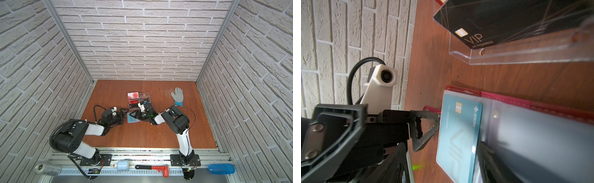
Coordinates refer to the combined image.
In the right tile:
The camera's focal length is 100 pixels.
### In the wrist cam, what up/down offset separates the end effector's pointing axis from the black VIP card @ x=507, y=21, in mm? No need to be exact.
up by 94 mm

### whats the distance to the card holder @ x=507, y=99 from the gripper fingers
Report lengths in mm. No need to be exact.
about 70 mm

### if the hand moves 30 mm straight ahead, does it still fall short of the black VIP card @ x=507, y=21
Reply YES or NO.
NO

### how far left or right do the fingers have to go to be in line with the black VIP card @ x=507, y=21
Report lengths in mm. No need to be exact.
right by 42 mm

